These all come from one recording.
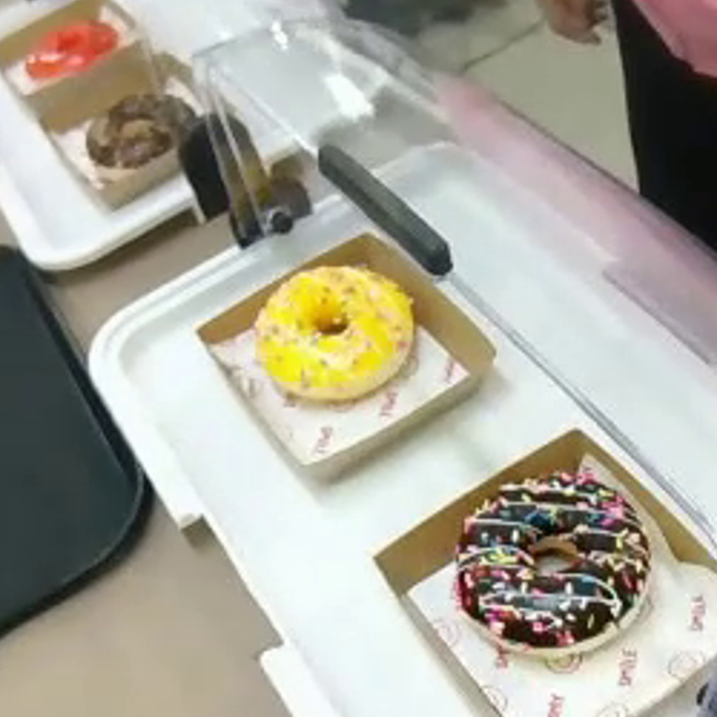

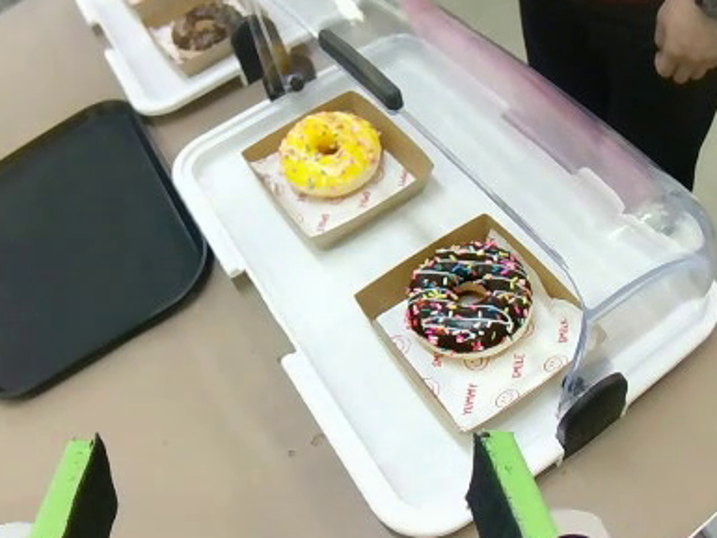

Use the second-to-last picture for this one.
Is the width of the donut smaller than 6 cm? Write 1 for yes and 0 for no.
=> 0
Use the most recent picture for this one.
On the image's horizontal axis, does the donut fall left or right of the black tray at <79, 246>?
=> Right.
